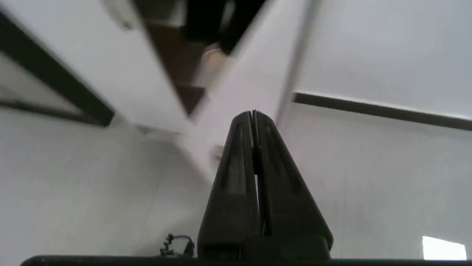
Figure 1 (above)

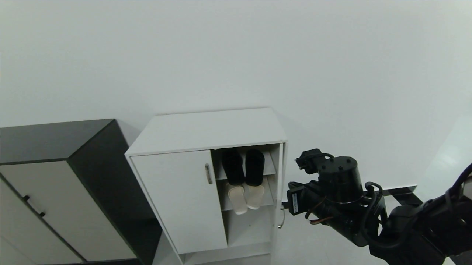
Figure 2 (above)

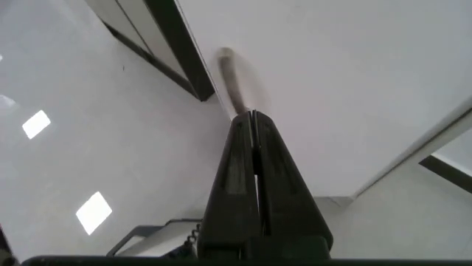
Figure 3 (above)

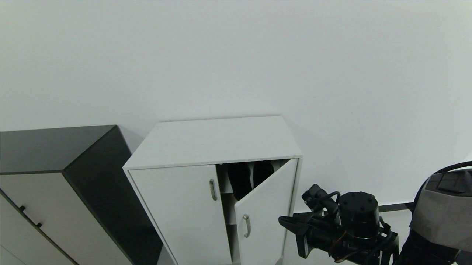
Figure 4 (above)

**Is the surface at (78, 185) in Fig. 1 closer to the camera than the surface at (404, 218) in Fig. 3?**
No

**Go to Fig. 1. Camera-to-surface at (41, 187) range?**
About 0.965 m

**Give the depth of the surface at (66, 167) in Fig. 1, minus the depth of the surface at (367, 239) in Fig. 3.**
0.301 m

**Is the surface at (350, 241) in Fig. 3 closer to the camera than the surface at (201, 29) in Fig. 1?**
No

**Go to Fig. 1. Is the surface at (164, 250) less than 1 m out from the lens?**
Yes

